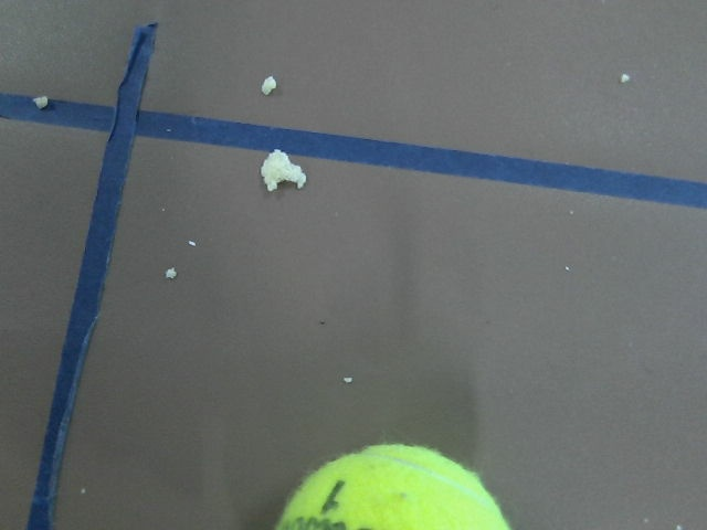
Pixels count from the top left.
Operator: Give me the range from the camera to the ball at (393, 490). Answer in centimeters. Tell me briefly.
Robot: About 13.9 centimetres.
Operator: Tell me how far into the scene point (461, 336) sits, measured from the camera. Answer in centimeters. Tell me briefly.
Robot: 18.4 centimetres from the camera.
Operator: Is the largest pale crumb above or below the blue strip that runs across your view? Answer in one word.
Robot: Below
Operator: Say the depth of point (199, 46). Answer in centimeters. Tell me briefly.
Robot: 19.7 centimetres or so.
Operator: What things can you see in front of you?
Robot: I can see a tennis ball, strips of blue tape and some pale crumbs on a brown surface.
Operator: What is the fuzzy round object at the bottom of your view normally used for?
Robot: Playing tennis
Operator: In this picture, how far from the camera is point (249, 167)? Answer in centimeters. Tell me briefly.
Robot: 19.1 centimetres, roughly.
